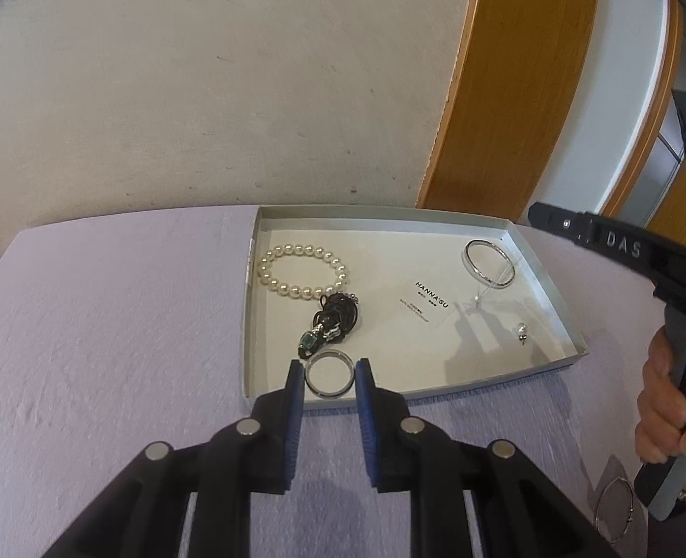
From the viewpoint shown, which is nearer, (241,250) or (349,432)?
(349,432)

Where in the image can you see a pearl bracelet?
(303, 272)

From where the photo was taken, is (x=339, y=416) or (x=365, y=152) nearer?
(x=339, y=416)

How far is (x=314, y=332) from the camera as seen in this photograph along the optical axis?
0.208m

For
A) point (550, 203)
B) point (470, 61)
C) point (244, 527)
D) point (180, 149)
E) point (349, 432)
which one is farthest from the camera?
point (550, 203)

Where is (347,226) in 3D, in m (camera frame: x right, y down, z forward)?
(0.005, -0.054, 0.305)

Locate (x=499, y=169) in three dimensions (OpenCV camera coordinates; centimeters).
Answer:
(19.4, -13.6, 31.9)

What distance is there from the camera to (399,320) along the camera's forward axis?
240 millimetres

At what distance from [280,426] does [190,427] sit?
126 mm

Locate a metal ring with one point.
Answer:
(328, 373)

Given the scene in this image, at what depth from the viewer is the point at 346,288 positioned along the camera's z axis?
25.6 cm

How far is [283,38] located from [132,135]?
0.193m

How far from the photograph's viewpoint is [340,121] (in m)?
0.284

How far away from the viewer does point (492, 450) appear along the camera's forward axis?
0.207 feet

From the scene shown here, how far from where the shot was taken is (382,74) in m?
0.246

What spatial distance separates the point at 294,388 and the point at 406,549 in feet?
0.457

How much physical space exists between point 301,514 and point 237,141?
1.093ft

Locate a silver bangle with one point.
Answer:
(490,262)

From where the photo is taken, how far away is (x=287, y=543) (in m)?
0.121

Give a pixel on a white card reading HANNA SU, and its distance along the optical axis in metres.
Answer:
(424, 301), 0.258 metres

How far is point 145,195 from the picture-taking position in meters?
0.307

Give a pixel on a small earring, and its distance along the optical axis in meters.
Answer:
(521, 332), 0.240 meters

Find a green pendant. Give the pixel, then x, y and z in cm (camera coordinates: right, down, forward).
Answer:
(331, 318), at (-0.8, 2.8, 21.2)
